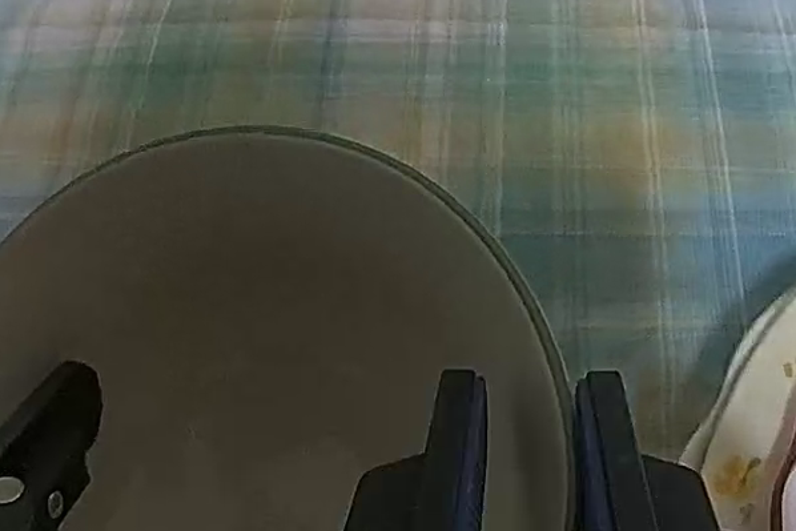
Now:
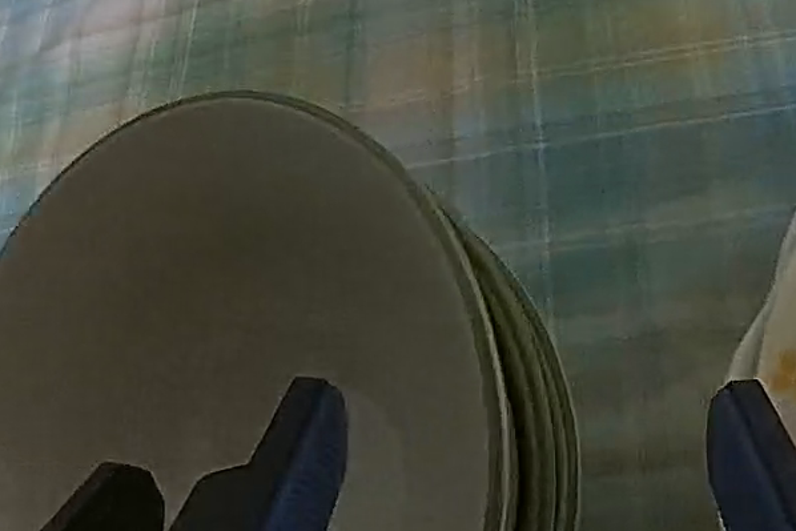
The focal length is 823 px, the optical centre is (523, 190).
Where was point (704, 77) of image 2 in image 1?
[658, 191]
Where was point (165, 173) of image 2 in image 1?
[197, 219]
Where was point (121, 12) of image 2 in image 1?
[82, 9]
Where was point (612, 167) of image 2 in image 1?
[565, 261]
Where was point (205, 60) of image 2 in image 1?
[167, 79]
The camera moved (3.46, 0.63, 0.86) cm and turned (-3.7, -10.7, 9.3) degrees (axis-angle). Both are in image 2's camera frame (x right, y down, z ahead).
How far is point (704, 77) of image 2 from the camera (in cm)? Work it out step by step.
Same point in image 1: (658, 191)
Lens distortion: small
Corrected for the turn = (658, 191) rotated by (3.7, 10.7, -9.3) degrees = (817, 101)
Shift in x = 817 − 704 = 113 px
Pixels from centre = 817 − 523 = 294 px
Depth = (focal length × move right − pixels from centre × move ahead) ÷ shift = (823 × 3.46 − 294 × 0.86) ÷ 113 = (2847.58 − 252.84) ÷ 113 = 2594.74 ÷ 113 = 23.0 cm
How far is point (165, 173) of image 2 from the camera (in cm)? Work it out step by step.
Same point in image 1: (197, 219)
Lens distortion: too large to triangulate
Depth ≈ 14.1 cm
